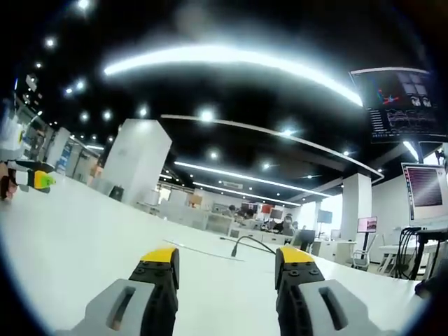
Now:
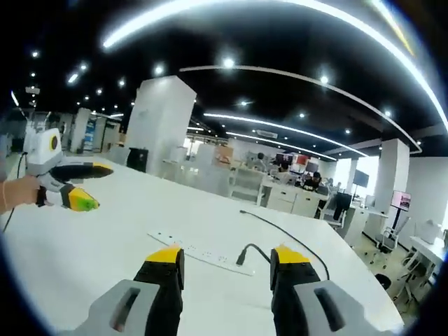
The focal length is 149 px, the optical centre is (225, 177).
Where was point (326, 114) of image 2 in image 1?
[289, 163]
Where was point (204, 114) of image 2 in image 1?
[174, 162]
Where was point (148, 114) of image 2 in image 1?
[128, 152]
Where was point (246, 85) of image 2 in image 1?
[218, 138]
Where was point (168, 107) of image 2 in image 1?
[146, 150]
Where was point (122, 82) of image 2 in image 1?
[107, 115]
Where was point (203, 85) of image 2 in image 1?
[178, 134]
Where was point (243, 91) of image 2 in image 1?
[214, 143]
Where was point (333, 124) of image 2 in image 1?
[296, 171]
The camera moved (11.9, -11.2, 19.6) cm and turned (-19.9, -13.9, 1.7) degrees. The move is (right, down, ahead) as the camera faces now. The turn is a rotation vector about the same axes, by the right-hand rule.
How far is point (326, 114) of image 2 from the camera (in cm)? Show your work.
In image 1: (289, 163)
Lens distortion: too large to triangulate
Estimated depth: about 302.3 cm
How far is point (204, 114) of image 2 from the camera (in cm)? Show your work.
In image 1: (174, 162)
Lens distortion: too large to triangulate
Estimated depth: about 495.9 cm
